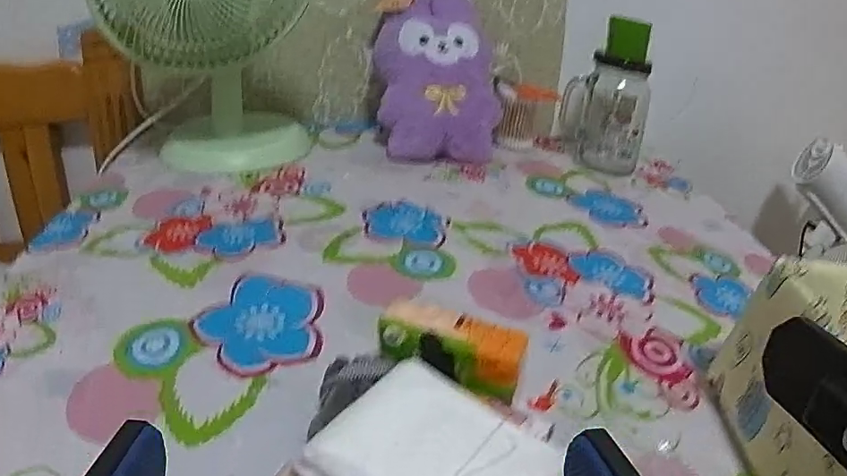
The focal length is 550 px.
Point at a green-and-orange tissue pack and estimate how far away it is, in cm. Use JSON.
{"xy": [455, 341], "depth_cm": 25.3}
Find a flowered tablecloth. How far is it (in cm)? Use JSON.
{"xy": [267, 314], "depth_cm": 35.2}
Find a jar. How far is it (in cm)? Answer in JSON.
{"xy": [616, 108], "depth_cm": 56.8}
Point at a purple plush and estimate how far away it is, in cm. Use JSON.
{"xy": [437, 81], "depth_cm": 57.2}
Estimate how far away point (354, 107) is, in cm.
71.1
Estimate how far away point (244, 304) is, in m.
0.360
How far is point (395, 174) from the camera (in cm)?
56.4
